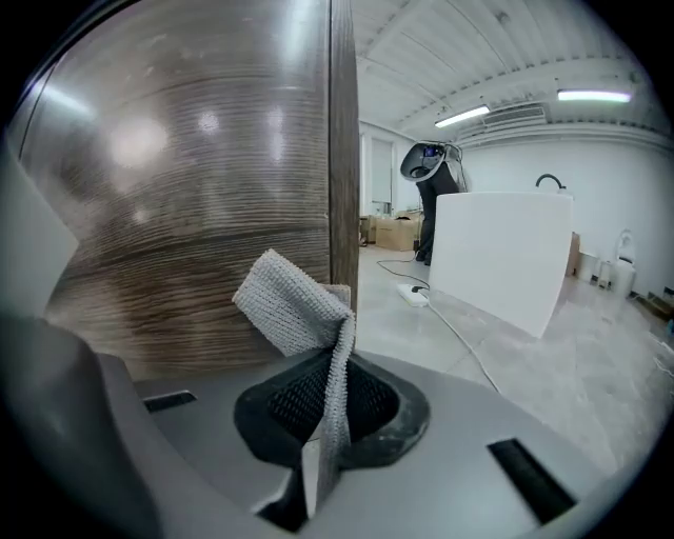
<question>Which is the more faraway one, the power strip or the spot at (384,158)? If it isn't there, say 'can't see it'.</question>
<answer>The spot at (384,158), it's more distant.</answer>
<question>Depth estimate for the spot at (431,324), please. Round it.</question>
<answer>Its depth is about 0.6 metres.</answer>
